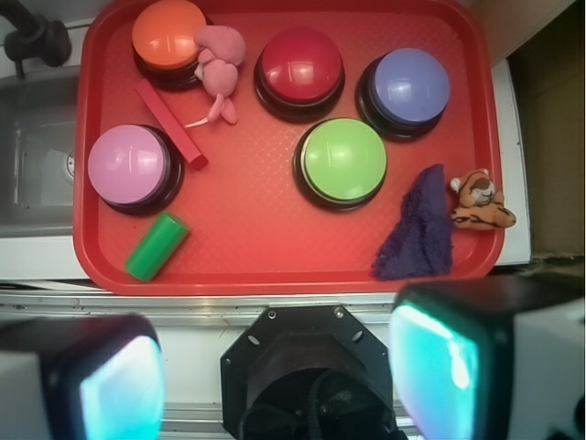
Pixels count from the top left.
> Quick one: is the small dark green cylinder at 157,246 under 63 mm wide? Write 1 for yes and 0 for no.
1
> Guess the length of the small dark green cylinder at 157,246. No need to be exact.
66 mm
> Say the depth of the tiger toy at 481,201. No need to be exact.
279 mm
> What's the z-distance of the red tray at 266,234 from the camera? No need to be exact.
292 mm
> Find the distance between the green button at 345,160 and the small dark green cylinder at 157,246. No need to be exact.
181 mm
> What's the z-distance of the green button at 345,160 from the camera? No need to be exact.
263 mm
